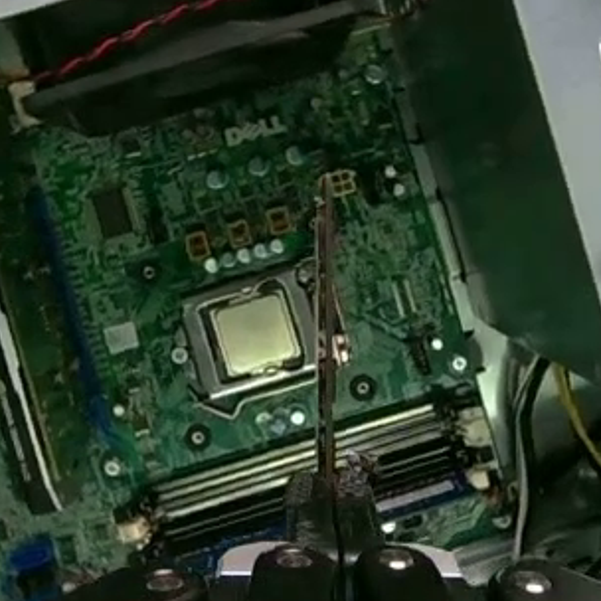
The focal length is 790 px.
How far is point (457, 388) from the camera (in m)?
0.344
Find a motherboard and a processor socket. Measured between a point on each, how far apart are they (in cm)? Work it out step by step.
Motherboard: pixel (95, 301), depth ≈ 34.1 cm
Processor socket: pixel (250, 327), depth ≈ 33.7 cm
Offset across the image ≈ 6.8 cm
Depth offset = 34.1 − 33.7 = 0.4 cm
Distance = √(offset across the image² + depth offset²) = √(6.8² + 0.4²) = 6.8 cm
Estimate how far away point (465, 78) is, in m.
0.264
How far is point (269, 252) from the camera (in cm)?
34.2
